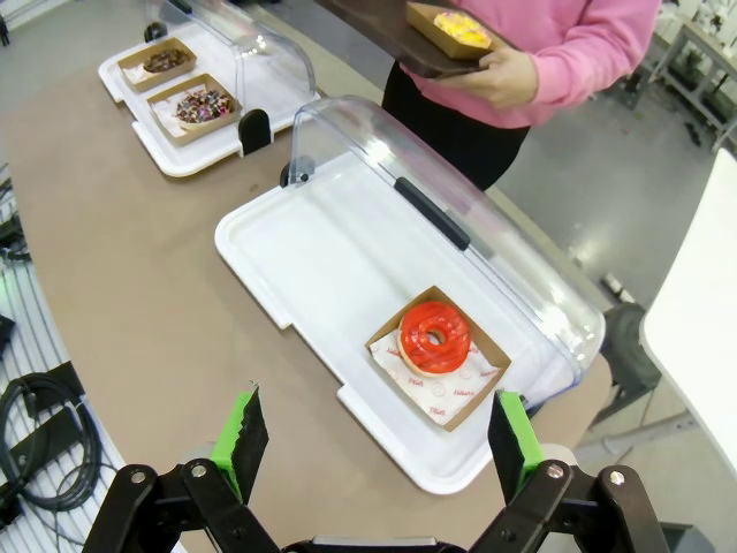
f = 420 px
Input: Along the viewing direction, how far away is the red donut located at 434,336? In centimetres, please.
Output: approximately 50.5 centimeters
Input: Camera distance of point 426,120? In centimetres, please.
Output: approximately 84.8 centimeters
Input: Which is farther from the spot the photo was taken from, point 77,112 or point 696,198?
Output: point 696,198
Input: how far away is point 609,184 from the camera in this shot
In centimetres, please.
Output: approximately 221.3 centimeters
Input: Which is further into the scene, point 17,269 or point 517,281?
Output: point 17,269
